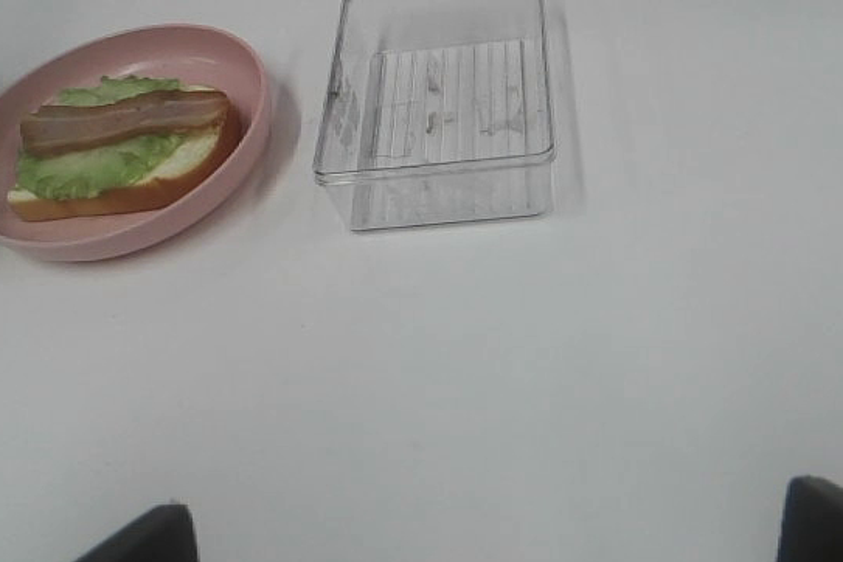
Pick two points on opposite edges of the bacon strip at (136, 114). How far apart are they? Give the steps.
True span ~ 13.0 cm
Opposite edges: (23, 135), (227, 98)
Span in the image = sqrt((227 - 23)**2 + (135 - 98)**2) = 207 px
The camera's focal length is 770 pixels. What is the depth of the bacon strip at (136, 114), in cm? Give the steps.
Distance = focal length * true span / span in the image = 770 * 13.0 / 207 = 48.4 cm
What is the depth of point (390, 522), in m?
0.348
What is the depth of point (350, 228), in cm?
45.2
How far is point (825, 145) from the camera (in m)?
0.445
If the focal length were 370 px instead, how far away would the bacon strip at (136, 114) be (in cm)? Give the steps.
Distance = focal length * true span / span in the image = 370 * 13.0 / 207 = 23.2 cm
